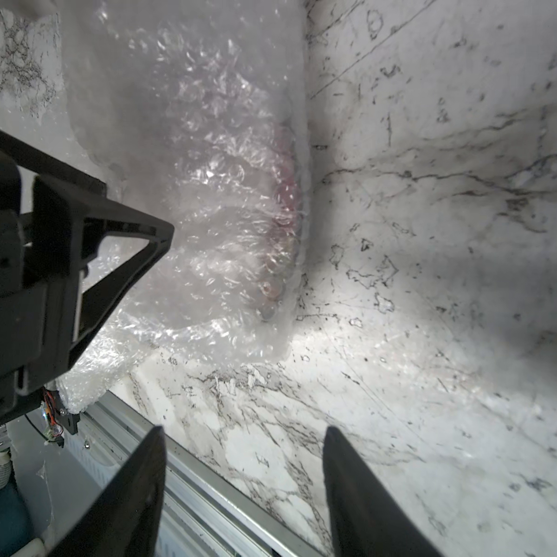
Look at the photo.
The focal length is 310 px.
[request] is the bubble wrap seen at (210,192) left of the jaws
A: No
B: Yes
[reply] B
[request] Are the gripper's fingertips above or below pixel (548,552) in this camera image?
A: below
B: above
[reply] B
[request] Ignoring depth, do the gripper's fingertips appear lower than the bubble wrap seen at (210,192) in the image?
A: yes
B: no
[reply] A
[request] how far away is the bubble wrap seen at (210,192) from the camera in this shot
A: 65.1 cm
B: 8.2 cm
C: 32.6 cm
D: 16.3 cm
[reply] D
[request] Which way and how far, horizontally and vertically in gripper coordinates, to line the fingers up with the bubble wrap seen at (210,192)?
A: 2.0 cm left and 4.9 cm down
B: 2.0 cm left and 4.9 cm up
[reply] B
